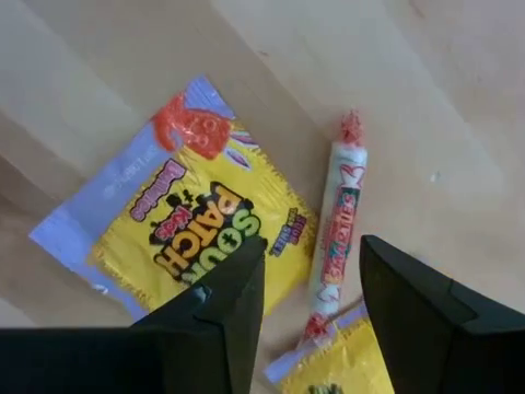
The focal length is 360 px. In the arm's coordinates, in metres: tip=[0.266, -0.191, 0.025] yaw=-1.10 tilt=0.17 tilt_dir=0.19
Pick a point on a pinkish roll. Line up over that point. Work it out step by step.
Pinkish roll: pixel (338, 223)
Where the gripper would land: (312, 230)
Gap right in the image ≈ 0.009 m
Gap up in the image ≈ 0.004 m
Image right, in the arm's axes = (cos(yaw), sin(yaw)) = (cos(-1.10), sin(-1.10)) = (0.454, -0.891)
Image up, in the arm's axes = (-sin(yaw), cos(yaw)) = (0.891, 0.454)
Move = gap right · image right + gap up · image up = 0.009 · (0.454, -0.891) + 0.004 · (0.891, 0.454) = (0.008, -0.006) m
Target = tip + move = (0.266, -0.191) + (0.008, -0.006) = (0.274, -0.197) m
Length of the move = √(0.008² + (-0.006)²) = 0.010 m
Already lined up (within 0.02 m)? 0.010 < 0.02, so yes
